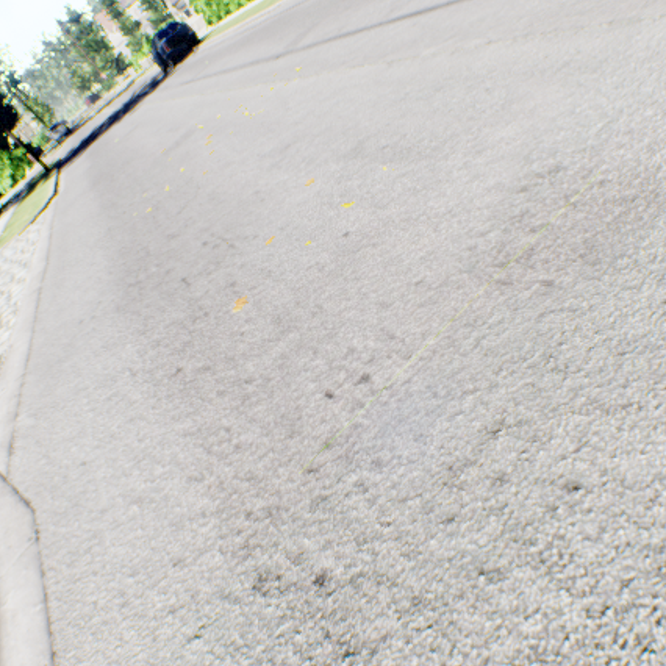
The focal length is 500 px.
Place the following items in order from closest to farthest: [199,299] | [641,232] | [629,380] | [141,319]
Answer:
[629,380], [641,232], [199,299], [141,319]

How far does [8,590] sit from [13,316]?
508cm

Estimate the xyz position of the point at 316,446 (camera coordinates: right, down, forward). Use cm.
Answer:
(-6, 43, 193)

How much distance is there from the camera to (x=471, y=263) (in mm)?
2114

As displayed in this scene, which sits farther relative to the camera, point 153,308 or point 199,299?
point 153,308

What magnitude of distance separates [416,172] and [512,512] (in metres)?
2.13

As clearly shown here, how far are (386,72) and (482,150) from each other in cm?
235

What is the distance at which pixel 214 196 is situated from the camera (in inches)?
197

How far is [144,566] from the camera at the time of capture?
2045mm

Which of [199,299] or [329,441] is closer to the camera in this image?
[329,441]

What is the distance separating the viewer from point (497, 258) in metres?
2.04

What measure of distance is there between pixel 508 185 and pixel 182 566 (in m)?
2.15

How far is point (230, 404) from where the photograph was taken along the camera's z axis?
96.5 inches

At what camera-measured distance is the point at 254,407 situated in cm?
233

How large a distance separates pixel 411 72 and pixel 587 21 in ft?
4.83

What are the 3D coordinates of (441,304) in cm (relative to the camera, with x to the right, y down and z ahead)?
(45, -12, 206)

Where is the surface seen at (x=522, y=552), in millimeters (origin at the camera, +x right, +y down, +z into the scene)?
(474, 547, 1257)

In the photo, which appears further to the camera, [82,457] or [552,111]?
[82,457]

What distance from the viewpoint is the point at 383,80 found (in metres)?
4.42

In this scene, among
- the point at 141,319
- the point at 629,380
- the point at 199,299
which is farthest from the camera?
the point at 141,319

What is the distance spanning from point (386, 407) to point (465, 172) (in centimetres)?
144

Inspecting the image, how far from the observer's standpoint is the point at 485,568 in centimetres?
128

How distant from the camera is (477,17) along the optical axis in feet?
13.5
